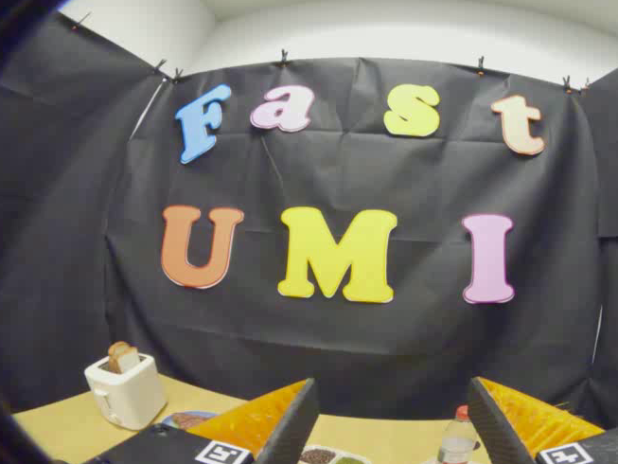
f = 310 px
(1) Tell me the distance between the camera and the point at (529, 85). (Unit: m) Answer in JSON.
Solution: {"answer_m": 0.766}
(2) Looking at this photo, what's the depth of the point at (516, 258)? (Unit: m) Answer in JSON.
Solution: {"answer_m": 0.712}
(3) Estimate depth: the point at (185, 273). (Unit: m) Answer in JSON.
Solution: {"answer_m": 0.914}
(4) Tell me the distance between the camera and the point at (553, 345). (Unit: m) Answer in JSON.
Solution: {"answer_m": 0.630}
